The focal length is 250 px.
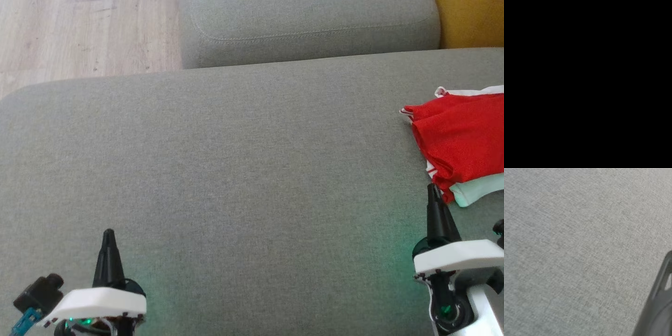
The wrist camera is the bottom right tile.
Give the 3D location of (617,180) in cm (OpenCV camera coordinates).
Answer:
(2.8, -7.2, 25.5)

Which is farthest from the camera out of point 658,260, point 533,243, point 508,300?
point 658,260

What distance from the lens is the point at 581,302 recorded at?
16.3 centimetres

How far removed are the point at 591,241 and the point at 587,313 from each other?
5.6cm

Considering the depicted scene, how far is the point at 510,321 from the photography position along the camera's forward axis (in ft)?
0.48

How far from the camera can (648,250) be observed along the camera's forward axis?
0.695 ft

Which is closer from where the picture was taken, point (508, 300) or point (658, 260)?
point (508, 300)

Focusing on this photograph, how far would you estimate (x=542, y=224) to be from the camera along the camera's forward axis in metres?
0.18

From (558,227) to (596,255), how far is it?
3.2cm

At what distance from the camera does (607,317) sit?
163 millimetres

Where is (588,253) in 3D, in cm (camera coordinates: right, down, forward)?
(0.1, 0.1, 18.6)

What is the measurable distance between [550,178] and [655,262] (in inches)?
4.20

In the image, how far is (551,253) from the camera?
0.18 m

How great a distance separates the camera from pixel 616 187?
0.25m

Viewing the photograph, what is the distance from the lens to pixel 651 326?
0.219 ft

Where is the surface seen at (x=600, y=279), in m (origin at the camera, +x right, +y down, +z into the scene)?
(0.008, 0.018, 0.177)

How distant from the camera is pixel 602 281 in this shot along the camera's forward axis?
177 millimetres

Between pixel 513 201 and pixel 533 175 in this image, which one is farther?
pixel 533 175

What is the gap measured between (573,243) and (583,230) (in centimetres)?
1.5

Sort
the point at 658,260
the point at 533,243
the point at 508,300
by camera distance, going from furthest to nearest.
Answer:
the point at 658,260
the point at 533,243
the point at 508,300

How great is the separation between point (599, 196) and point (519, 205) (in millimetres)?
68

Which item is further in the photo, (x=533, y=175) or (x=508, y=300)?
(x=533, y=175)

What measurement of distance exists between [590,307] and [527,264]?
44 mm
